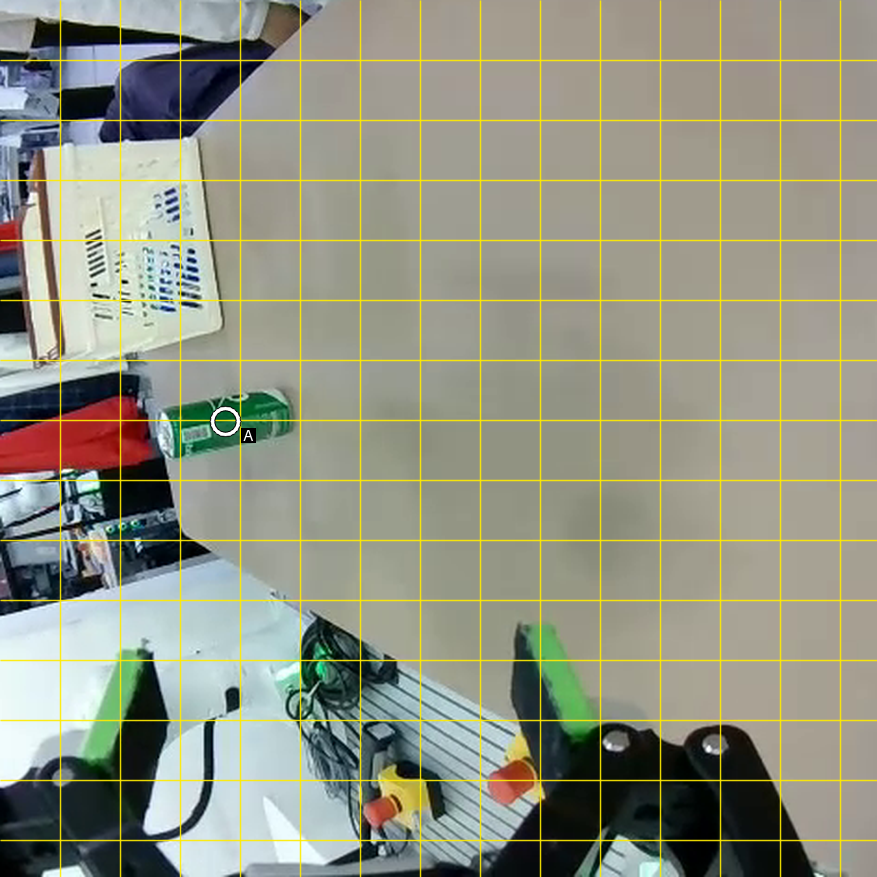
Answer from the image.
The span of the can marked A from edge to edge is 5.2 centimetres.
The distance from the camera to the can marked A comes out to 64.5 centimetres.
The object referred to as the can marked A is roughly 14.1 centimetres long.
